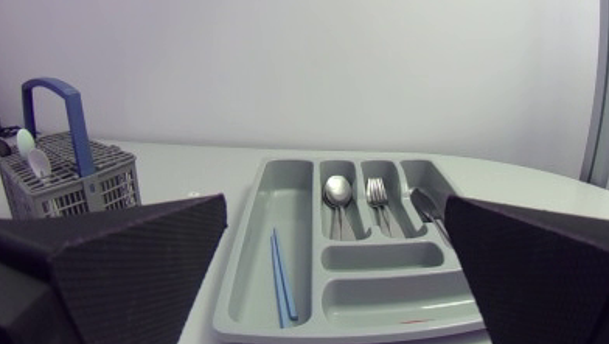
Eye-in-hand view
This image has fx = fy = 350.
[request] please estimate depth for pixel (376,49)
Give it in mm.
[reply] 729 mm.
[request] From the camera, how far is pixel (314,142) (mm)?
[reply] 822 mm.
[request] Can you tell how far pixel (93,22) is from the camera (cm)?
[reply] 74.9 cm.
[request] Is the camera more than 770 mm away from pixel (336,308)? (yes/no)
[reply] No.
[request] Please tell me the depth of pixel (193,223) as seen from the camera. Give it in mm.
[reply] 85 mm.
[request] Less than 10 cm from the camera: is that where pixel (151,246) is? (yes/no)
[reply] Yes.
